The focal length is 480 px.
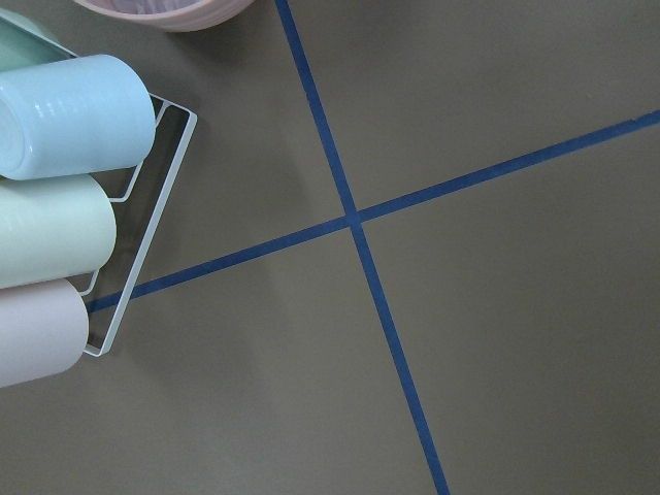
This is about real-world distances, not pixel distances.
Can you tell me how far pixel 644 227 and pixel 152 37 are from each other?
44.1 cm

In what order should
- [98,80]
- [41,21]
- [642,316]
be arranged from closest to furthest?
[98,80] < [642,316] < [41,21]

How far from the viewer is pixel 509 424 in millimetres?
403

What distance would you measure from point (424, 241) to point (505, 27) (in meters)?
0.185

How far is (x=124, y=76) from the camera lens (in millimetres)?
315

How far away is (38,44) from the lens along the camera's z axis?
1.035ft

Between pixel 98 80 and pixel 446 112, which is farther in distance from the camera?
pixel 446 112

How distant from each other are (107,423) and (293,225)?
0.251 metres

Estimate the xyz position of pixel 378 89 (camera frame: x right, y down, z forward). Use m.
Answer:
(0.040, -0.134, 0.400)

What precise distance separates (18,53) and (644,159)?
1.507 ft

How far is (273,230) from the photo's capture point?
415mm

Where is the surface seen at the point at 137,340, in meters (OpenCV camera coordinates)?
(-0.174, 0.082, 0.432)

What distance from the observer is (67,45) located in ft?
1.394

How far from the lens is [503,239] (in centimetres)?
39.6

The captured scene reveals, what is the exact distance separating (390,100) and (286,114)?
8.8cm

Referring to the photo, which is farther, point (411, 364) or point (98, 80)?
point (411, 364)

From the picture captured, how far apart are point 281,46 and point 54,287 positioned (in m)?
0.259

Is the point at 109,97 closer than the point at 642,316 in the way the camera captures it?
Yes

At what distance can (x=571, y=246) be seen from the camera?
0.391 m

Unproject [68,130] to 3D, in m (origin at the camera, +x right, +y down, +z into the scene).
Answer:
(-0.157, -0.072, 0.287)

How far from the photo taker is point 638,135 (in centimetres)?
38.2

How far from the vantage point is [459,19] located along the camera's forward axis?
0.390m

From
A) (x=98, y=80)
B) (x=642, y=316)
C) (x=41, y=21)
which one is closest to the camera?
(x=98, y=80)
